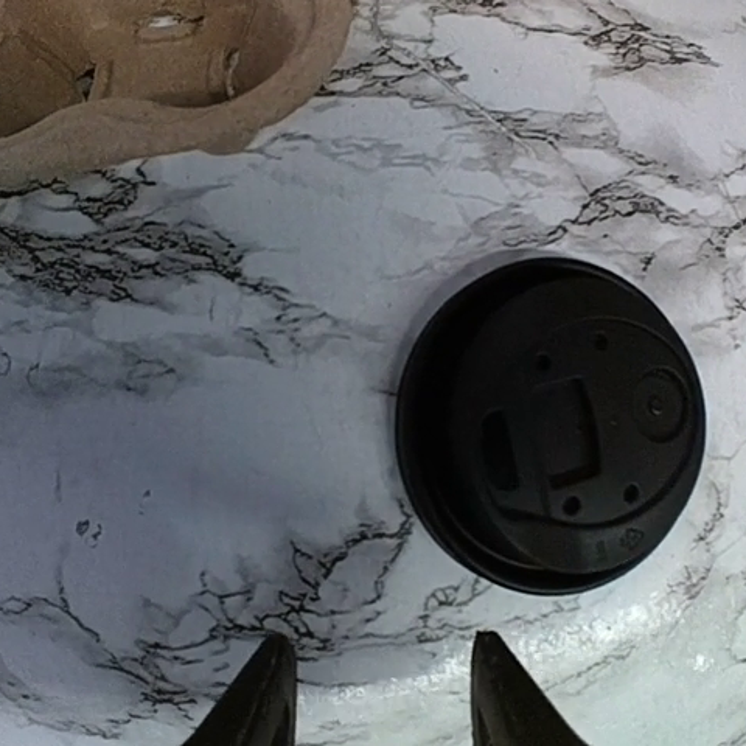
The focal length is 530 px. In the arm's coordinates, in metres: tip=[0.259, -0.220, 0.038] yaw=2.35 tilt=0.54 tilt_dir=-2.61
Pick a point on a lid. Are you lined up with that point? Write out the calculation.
Lid: at (549, 407)
Going straight down, the gripper lands at: (365, 605)
Error right in the picture ≈ 0.042 m
Error up in the picture ≈ 0.048 m
Picture right, in the arm's axes = (cos(yaw), sin(yaw)) = (cos(2.35), sin(2.35)) = (-0.703, 0.711)
Picture up, in the arm's axes = (-sin(yaw), cos(yaw)) = (-0.711, -0.703)
Move = error right × picture right + error up × picture up = 0.042 × (-0.703, 0.711) + 0.048 × (-0.711, -0.703) = (-0.064, -0.004) m
Target = tip + move = (0.259, -0.220) + (-0.064, -0.004) = (0.195, -0.224) m
Length of the move = √((-0.064)² + (-0.004)²) = 0.064 m
Lined up (within 0.02 m)? 0.064 ≥ 0.02, so no
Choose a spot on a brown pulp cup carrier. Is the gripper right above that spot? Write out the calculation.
Brown pulp cup carrier: at (3, 92)
Going straight down, the gripper lands at: (365, 605)
Error right in the picture ≈ -0.093 m
Error up in the picture ≈ 0.128 m
Picture right, in the arm's axes = (cos(yaw), sin(yaw)) = (cos(2.35), sin(2.35)) = (-0.703, 0.711)
Picture up, in the arm's axes = (-sin(yaw), cos(yaw)) = (-0.711, -0.703)
Move = error right × picture right + error up × picture up = -0.093 × (-0.703, 0.711) + 0.128 × (-0.711, -0.703) = (-0.026, -0.156) m
Target = tip + move = (0.259, -0.220) + (-0.026, -0.156) = (0.233, -0.376) m
Length of the move = √((-0.026)² + (-0.156)²) = 0.158 m
Lined up (within 0.02 m)? 0.158 ≥ 0.02, so no
